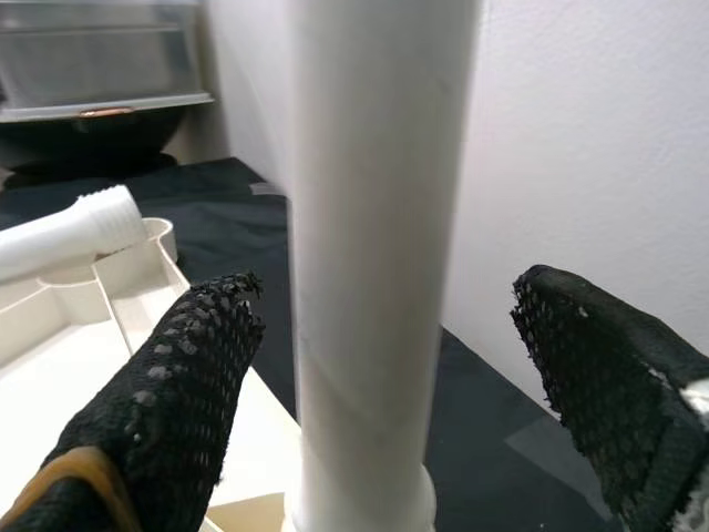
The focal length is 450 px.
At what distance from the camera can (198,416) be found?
0.064 metres

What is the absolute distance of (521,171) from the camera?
313 millimetres

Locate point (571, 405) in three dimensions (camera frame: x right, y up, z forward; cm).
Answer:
(3.9, -2.6, 7.7)

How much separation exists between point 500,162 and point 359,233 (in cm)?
28.2

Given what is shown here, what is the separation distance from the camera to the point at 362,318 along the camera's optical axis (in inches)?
3.11

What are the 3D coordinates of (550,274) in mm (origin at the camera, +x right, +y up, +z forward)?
(41, -3, 90)

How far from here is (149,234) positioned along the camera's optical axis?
1.227ft

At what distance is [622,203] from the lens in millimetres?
266

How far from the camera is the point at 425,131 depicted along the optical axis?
0.063 meters

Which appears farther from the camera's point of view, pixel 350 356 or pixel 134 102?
pixel 134 102

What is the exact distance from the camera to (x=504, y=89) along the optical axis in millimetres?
307

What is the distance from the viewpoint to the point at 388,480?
0.096m

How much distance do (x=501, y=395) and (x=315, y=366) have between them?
0.217 m

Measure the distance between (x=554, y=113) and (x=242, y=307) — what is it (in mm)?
269

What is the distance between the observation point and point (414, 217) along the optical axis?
0.230 ft

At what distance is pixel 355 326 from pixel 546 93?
0.270 metres

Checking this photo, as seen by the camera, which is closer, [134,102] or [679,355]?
[679,355]

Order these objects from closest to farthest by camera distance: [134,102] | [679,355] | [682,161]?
[679,355] < [682,161] < [134,102]

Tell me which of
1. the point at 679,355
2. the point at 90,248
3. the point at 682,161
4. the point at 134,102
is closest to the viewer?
the point at 679,355

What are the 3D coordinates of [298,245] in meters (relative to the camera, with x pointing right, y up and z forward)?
(-0.010, 0.003, 0.081)

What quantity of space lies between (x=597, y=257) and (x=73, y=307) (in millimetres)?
364

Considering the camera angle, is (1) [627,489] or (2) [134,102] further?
(2) [134,102]

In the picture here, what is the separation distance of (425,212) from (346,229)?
13 mm
